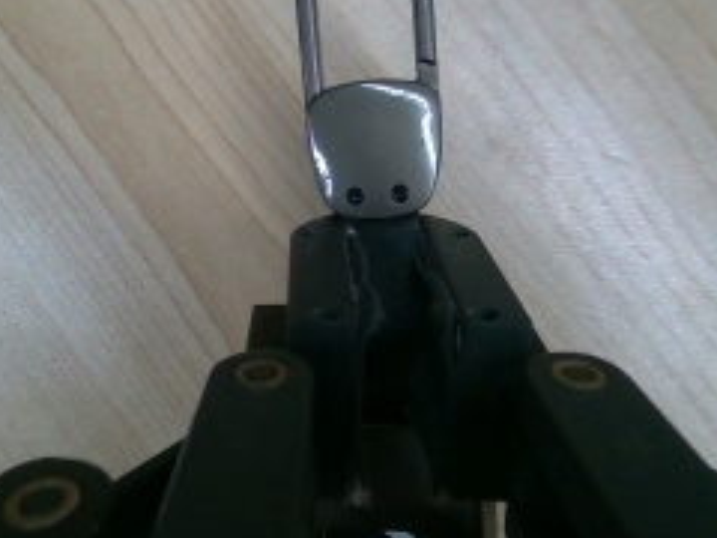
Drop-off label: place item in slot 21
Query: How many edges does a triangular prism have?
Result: A triangular prism has nine edges.
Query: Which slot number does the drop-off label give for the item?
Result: The label gives slot 21.
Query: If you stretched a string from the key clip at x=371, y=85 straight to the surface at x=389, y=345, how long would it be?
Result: 3.6 centimeters.
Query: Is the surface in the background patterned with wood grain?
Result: Yes, the background surface has a wood grain pattern.
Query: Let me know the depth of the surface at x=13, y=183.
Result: 13.2 centimeters.
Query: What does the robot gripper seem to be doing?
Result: Holding a shiny metal object
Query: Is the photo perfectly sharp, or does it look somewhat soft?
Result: The photo looks somewhat soft, with little fine detail.
